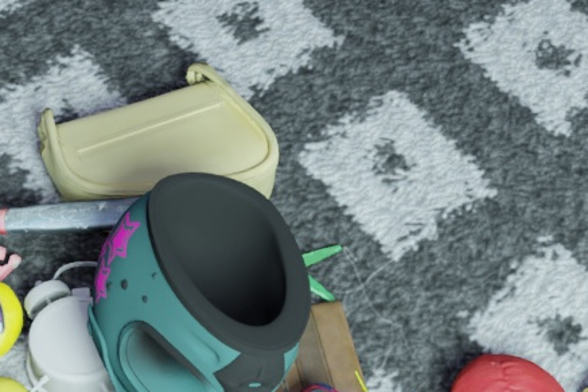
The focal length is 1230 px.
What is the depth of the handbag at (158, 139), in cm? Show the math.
Edge pixels: (37, 136), (275, 133)
Real size ≈ 24.9 cm
Size in the image = √((275 − 37)² + (136 − 133)²) = 238 px
Depth = focal length × real size ÷ size in the image = 1230 × 24.9 ÷ 238 = 128.7 cm
